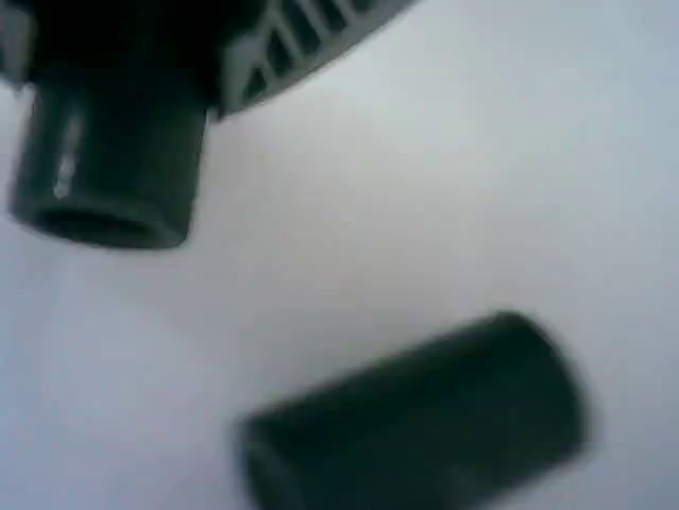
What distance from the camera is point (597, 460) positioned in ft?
0.523

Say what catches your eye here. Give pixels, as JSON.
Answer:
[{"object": "black sleeve", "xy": [105, 158]}]

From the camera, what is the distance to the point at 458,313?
15.0 cm

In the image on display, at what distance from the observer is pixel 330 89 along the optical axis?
0.449ft

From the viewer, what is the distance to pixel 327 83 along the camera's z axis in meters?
0.136

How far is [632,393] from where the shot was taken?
0.153 metres

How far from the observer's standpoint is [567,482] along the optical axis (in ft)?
0.531
